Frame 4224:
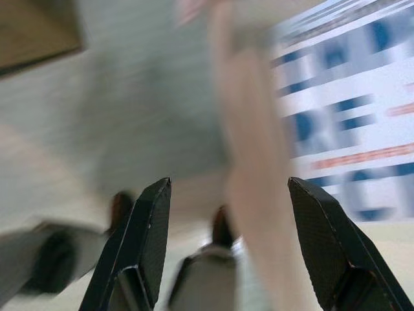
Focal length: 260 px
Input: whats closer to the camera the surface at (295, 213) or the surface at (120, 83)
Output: The surface at (295, 213).
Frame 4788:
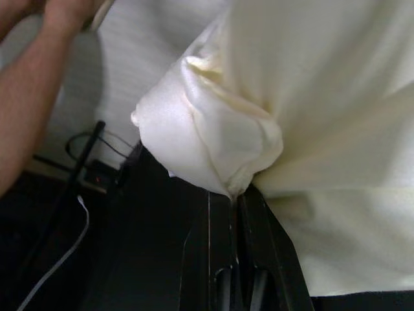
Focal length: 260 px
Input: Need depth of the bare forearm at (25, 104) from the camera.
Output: 19.4 in.
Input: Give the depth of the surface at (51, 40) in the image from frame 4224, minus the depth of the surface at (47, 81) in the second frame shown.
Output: 7.7 in.
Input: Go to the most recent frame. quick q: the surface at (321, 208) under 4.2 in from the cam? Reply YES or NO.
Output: YES.
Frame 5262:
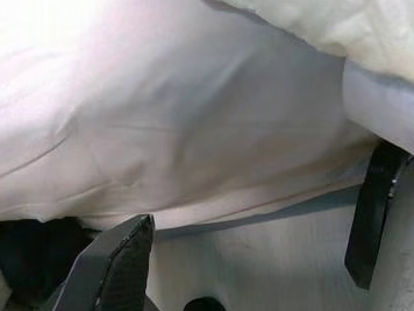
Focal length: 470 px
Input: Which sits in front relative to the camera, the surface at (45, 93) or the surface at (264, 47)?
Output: The surface at (264, 47).
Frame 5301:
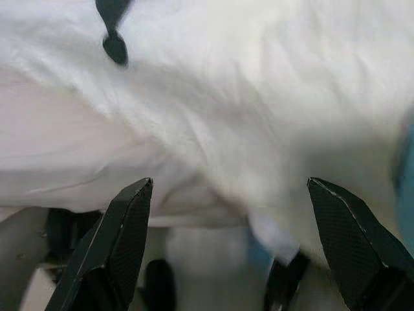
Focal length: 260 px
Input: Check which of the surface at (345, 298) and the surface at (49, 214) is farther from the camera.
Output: The surface at (49, 214).
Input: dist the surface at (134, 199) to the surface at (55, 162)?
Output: 10.0 in.
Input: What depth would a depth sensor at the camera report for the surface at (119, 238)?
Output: 2.9 in.
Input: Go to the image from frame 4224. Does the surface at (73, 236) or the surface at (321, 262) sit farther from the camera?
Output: The surface at (73, 236).
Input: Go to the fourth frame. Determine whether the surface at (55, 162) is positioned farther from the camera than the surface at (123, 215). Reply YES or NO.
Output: YES.
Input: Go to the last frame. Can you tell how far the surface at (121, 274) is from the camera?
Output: 2.9 in.
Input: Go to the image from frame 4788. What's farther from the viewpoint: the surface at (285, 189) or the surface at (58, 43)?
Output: The surface at (58, 43).
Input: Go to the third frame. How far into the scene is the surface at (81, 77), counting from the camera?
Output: 10.1 in.
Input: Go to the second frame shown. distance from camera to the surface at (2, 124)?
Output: 18.5 in.
